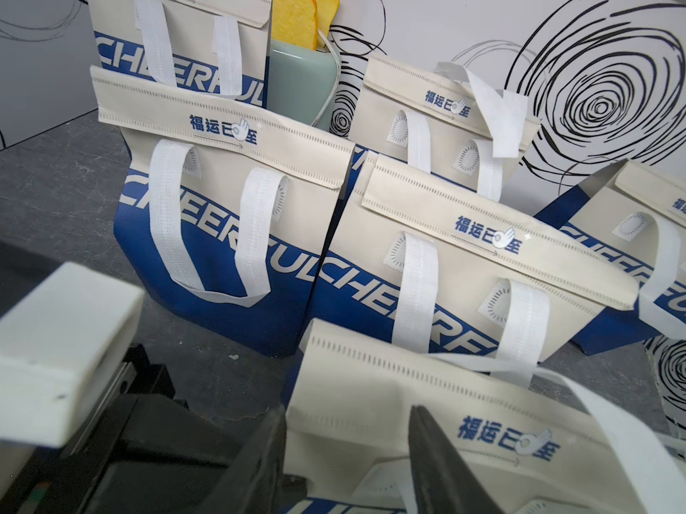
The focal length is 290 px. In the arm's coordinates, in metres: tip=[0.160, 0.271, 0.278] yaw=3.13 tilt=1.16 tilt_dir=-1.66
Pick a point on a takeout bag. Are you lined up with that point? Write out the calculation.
Takeout bag: pixel (654, 222)
Going straight down, the gripper lands at: (341, 431)
Gap right in the image: about 0.363 m
Gap up in the image: about 0.218 m
Image right, in the arm's axes = (cos(yaw), sin(yaw)) = (cos(3.13), sin(3.13)) = (-1.000, 0.012)
Image up, in the arm's axes = (-sin(yaw), cos(yaw)) = (-0.012, -1.000)
Move = gap right * image right + gap up * image up = 0.363 * (-1.000, 0.012) + 0.218 * (-0.012, -1.000) = (-0.366, -0.214) m
Target = tip + move = (0.160, 0.271) + (-0.366, -0.214) = (-0.206, 0.057) m
Distance to move = sqrt((-0.366)^2 + (-0.214)^2) = 0.424 m
Lined up (within 0.02 m)? 0.424 >= 0.02, so no
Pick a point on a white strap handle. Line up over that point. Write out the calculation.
White strap handle: pixel (266, 184)
Going straight down, the gripper lands at: (341, 431)
Gap right in the image: about -0.055 m
Gap up in the image: about 0.144 m
Image right, in the arm's axes = (cos(yaw), sin(yaw)) = (cos(3.13), sin(3.13)) = (-1.000, 0.012)
Image up, in the arm's axes = (-sin(yaw), cos(yaw)) = (-0.012, -1.000)
Move = gap right * image right + gap up * image up = -0.055 * (-1.000, 0.012) + 0.144 * (-0.012, -1.000) = (0.053, -0.145) m
Target = tip + move = (0.160, 0.271) + (0.053, -0.145) = (0.213, 0.126) m
Distance to move = sqrt(0.053^2 + (-0.145)^2) = 0.154 m
Lined up already (within 0.02 m)? 0.154 >= 0.02, so no
